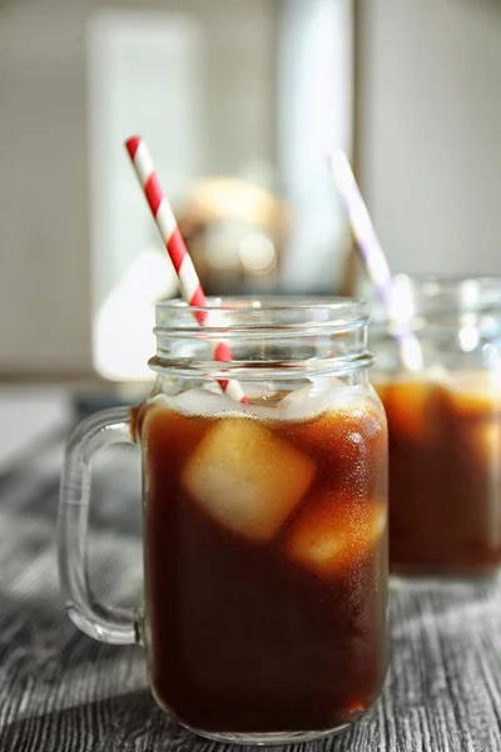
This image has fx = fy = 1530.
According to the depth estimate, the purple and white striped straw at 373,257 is 55.7 cm from the camera.
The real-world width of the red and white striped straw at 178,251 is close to 0.6 cm.
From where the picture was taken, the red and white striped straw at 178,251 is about 47.8 cm away.
